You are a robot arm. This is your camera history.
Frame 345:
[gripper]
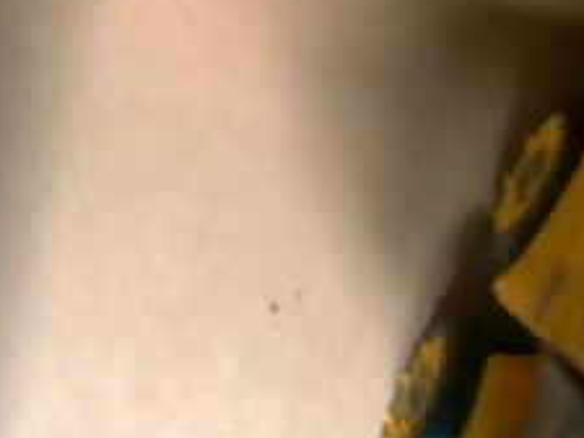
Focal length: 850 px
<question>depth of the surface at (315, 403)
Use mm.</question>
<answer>163 mm.</answer>
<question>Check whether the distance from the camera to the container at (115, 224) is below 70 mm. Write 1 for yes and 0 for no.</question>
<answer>0</answer>
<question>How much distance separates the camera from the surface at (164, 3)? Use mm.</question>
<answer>155 mm.</answer>
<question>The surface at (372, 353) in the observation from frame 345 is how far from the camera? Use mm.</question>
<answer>161 mm.</answer>
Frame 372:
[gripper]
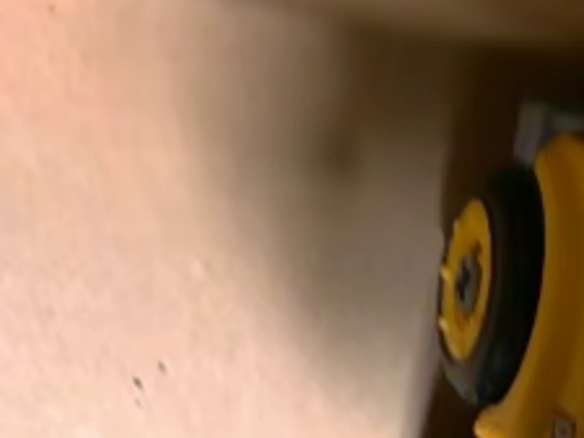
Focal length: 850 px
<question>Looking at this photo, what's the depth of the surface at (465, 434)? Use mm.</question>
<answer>145 mm.</answer>
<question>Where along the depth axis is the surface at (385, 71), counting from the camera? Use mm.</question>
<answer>138 mm.</answer>
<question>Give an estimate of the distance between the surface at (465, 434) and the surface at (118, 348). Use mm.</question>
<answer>62 mm.</answer>
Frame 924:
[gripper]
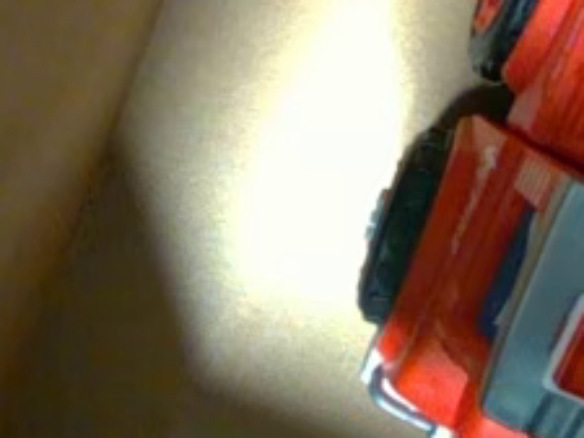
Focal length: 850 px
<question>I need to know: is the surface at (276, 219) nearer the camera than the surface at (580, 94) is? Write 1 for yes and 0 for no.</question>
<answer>0</answer>
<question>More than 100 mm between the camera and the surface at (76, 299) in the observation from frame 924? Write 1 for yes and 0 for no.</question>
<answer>1</answer>
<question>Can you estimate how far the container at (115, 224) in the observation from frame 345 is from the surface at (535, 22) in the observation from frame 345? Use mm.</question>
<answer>85 mm.</answer>
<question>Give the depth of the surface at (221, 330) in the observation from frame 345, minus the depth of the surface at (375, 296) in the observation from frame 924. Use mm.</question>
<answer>34 mm.</answer>
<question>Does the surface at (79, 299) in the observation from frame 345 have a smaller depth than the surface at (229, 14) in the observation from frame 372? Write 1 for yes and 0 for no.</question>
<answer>0</answer>
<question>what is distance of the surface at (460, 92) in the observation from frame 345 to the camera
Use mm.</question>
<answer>153 mm.</answer>
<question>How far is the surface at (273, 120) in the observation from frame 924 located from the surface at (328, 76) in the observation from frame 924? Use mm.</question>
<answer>12 mm.</answer>
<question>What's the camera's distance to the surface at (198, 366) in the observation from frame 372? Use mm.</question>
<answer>148 mm.</answer>
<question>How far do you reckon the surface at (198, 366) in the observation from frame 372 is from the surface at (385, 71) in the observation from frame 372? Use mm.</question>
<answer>59 mm.</answer>
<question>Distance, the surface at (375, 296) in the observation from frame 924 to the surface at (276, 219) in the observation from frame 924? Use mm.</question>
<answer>30 mm.</answer>
